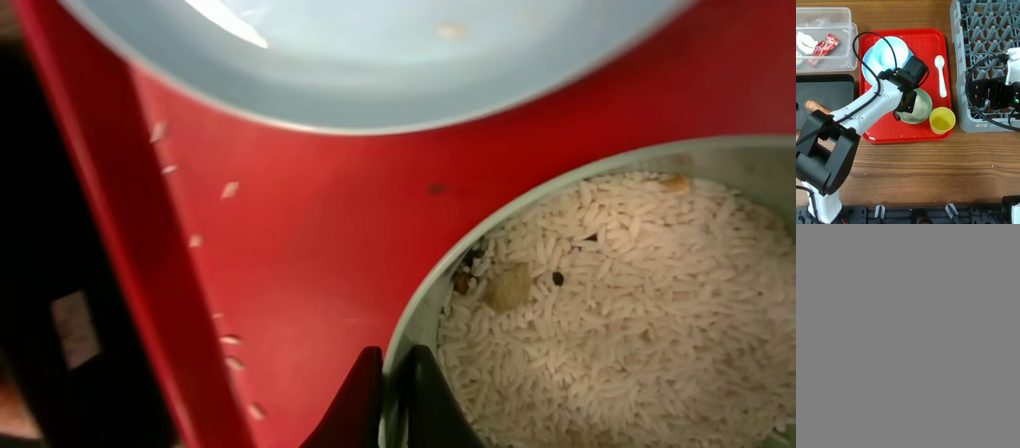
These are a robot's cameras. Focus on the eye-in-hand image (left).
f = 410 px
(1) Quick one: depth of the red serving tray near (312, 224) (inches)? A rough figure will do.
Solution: ~5 inches
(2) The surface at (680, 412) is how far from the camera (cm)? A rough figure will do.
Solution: ~10 centimeters
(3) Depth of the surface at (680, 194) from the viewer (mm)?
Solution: ~89 millimeters
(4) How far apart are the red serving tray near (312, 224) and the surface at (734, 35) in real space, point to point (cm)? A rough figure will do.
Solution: ~12 centimeters
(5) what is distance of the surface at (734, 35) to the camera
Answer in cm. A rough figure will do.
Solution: ~9 centimeters
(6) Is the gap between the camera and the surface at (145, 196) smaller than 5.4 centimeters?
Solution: Nope
